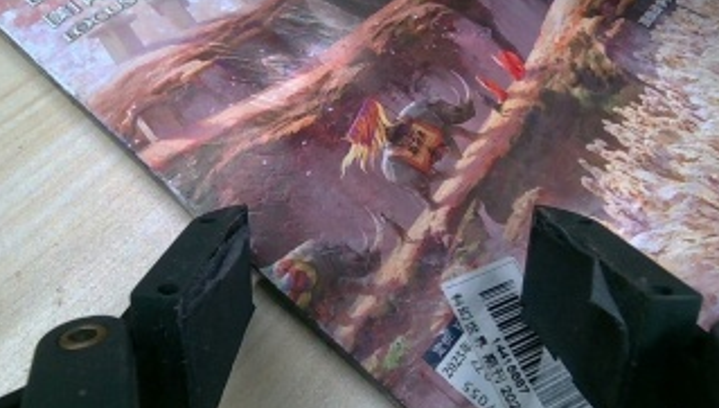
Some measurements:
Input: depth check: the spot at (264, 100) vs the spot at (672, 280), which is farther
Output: spot at (264, 100)
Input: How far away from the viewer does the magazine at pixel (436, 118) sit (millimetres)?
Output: 145
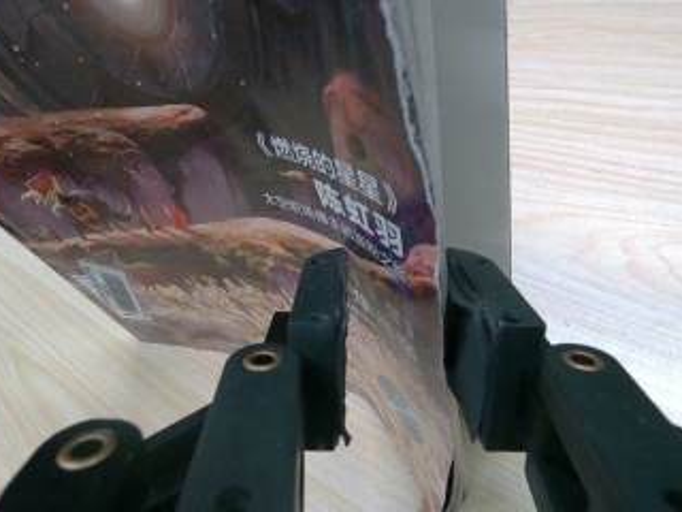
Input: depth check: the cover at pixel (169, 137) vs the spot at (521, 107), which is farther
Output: spot at (521, 107)
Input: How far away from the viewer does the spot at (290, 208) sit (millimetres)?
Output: 101
